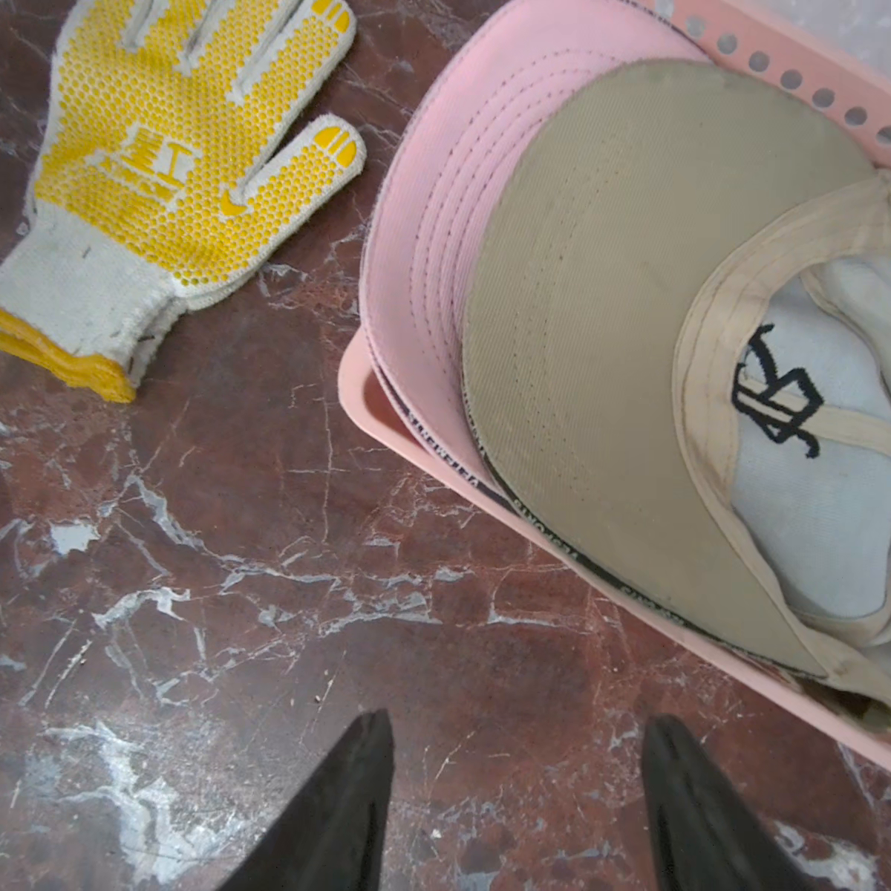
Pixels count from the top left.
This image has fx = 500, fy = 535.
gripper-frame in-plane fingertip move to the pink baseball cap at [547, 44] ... Right: 9 mm / up: 125 mm.
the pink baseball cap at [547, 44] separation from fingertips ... 188 mm.
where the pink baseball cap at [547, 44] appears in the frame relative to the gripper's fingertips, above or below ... Above.
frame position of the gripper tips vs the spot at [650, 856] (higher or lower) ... Higher.
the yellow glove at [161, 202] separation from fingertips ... 275 mm.
